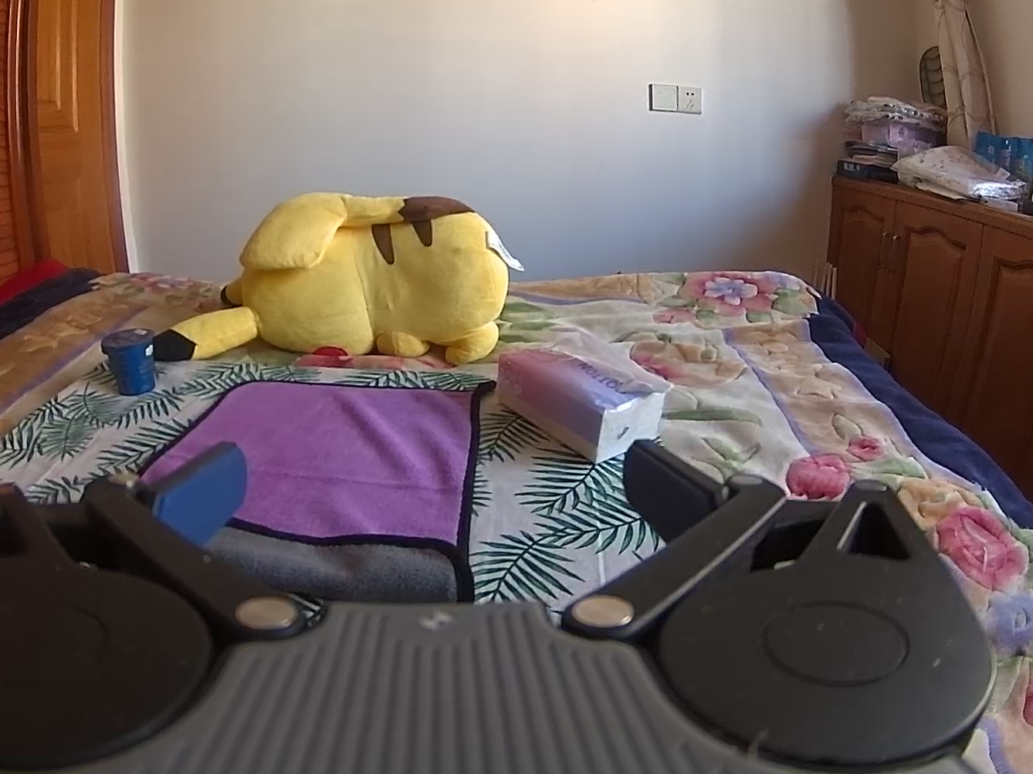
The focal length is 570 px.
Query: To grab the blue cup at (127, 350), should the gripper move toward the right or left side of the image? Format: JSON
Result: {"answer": "left"}
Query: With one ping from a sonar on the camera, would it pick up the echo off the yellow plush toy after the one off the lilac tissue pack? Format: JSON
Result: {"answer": "yes"}
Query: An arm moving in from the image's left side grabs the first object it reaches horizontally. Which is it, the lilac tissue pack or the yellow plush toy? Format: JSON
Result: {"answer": "the yellow plush toy"}
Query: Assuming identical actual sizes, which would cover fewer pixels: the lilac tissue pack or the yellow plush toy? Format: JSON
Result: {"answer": "the yellow plush toy"}
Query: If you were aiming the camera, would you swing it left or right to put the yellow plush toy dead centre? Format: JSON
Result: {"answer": "left"}
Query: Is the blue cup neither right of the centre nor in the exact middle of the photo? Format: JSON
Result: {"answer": "yes"}
